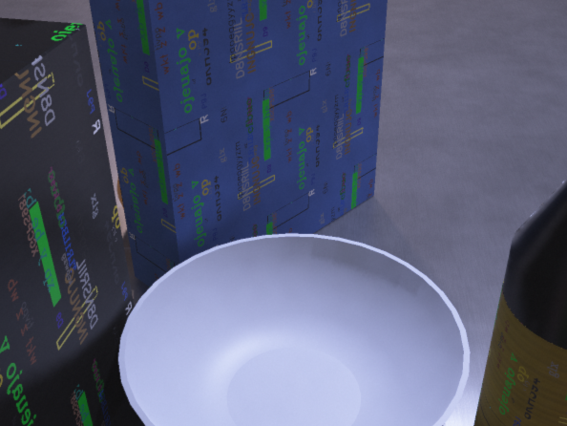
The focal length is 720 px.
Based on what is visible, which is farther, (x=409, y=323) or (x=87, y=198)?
(x=409, y=323)

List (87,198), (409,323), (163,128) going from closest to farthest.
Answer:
(87,198) → (163,128) → (409,323)

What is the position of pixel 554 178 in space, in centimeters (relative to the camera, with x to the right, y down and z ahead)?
(22.3, -2.9, 59.4)

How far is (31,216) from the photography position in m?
0.29

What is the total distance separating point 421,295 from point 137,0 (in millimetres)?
220

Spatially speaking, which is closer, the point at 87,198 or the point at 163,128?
the point at 87,198

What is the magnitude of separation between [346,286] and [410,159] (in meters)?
0.22

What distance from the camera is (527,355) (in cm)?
27.6

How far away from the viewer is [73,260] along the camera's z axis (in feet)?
1.07

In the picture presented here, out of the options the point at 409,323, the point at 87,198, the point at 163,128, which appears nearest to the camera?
the point at 87,198

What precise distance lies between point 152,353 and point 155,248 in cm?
8.4

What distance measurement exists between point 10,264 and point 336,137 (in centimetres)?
27.9

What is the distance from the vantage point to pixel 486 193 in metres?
0.58

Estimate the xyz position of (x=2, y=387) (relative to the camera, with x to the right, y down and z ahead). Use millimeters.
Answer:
(-110, 68, 281)

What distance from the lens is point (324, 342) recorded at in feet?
1.42

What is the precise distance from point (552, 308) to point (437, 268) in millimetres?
239

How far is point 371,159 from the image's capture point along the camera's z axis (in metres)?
0.55

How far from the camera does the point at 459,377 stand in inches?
13.76

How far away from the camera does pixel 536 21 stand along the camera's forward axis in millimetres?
904

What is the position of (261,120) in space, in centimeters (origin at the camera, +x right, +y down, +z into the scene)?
(-1.4, -5.6, 44.2)

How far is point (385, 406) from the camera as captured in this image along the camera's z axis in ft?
1.27

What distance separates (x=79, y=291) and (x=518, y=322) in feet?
0.64
